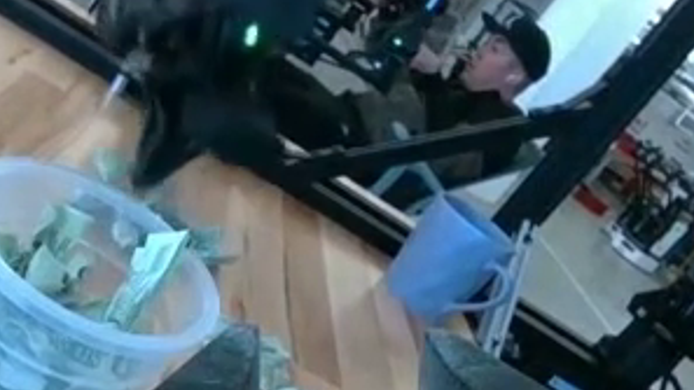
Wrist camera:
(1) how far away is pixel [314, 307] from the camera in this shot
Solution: I'd say 578 millimeters.
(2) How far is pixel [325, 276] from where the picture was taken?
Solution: 644 millimeters.
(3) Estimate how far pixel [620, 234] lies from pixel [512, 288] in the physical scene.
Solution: Straight line: 4020 millimeters.
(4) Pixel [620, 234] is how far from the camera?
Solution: I'd estimate 4541 millimeters.
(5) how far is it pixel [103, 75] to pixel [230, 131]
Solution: They're about 332 millimeters apart.
